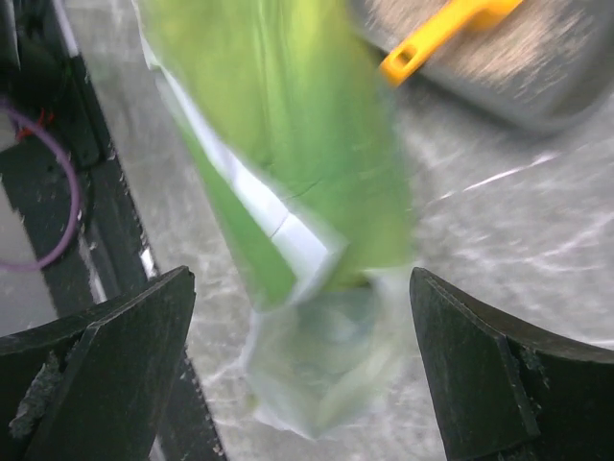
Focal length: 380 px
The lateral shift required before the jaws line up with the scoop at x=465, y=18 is 13.1 cm to the right.
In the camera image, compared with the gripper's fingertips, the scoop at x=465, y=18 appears higher.
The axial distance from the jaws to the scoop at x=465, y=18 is 25.8 cm.
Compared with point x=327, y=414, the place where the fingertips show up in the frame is higher.
